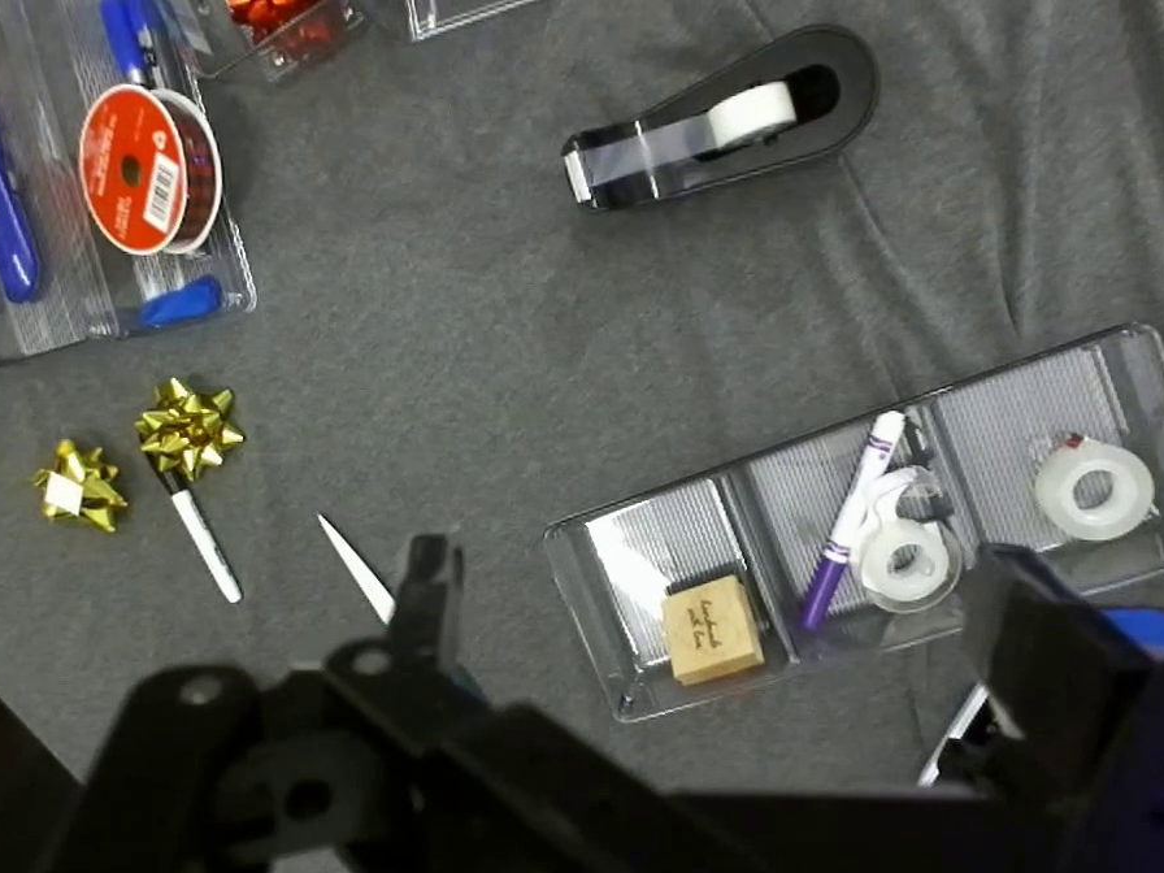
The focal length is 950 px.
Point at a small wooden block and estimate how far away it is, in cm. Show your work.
Pixel: (712, 630)
Opposite edges: (696, 583), (724, 679)
Span in pixels = √((724 − 696)² + (679 − 583)²) = 100 px
Physical span ≈ 5.9 cm
Depth = focal length × physical span / span in pixels = 950 × 5.9 / 100 = 56.0 cm
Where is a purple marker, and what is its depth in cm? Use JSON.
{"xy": [851, 525], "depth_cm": 56.6}
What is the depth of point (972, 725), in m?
0.570
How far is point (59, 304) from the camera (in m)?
0.642
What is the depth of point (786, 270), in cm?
55.8
